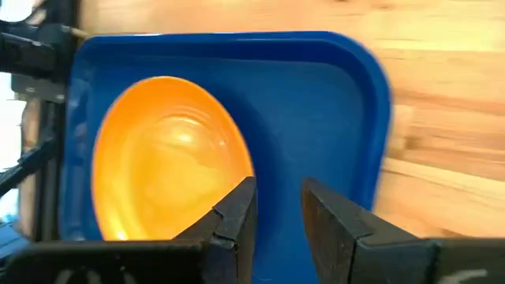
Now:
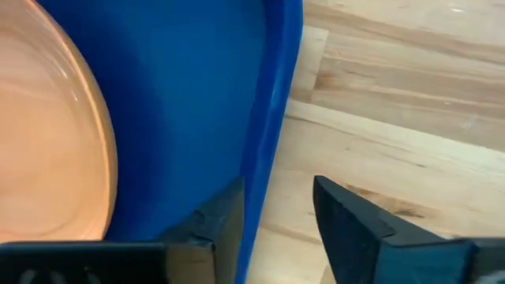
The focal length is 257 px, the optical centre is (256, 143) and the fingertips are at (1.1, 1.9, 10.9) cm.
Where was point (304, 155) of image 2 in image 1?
[401, 201]
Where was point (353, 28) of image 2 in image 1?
[436, 104]
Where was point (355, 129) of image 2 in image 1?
[444, 181]
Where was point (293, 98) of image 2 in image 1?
[386, 156]
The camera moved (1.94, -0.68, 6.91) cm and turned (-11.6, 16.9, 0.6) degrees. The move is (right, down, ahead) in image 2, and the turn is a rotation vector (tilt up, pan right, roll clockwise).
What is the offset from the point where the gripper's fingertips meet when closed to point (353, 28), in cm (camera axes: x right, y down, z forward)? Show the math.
Match in image 1: (436, 104)
Lens distortion: small
Corrected for the turn = (436, 104) rotated by (11.6, -16.9, -0.6) degrees = (345, 56)
Disparity in y = 56 - 28 = 28 px
Pixels from centre = 56 - 143 = -87 px
Depth = (focal length · move down - pixels from centre · move ahead) / disparity = (257 · (-0.68) - (-87) · 6.91) / 28 = (-174.76 - (-601.17)) / 28 = 426.41 / 28 = 15.2 cm
Right of the camera = (x - centre x) · depth / focal length = (353 - 256) · 15.2 / 257 = 5.7 cm
Down from the camera = (y - centre y) · depth / focal length = (28 - 143) · 15.2 / 257 = -6.8 cm
Offset = (right, down, depth) - fingertips = (5.7, -6.8, 15.2) - (1.1, 1.9, 10.9) = (4.6, -8.7, 4.3) cm
Would closing now pinch that exact spot? no
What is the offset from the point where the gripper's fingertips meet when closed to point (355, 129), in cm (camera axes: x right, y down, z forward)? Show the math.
Match in image 1: (444, 181)
Lens distortion: small, but there's too little parallax to triangulate reliably
Estimated depth ≈ 15.8 cm
Right of the camera = (x - centre x) · depth / focal length = (355 - 256) · 15.8 / 257 = 6.1 cm
Down from the camera = (y - centre y) · depth / focal length = (129 - 143) · 15.8 / 257 = -0.9 cm
Offset = (right, down, depth) - fingertips = (6.1, -0.9, 15.8) - (1.1, 1.9, 10.9) = (5.0, -2.8, 4.9) cm
Would closing now pinch that exact spot? no
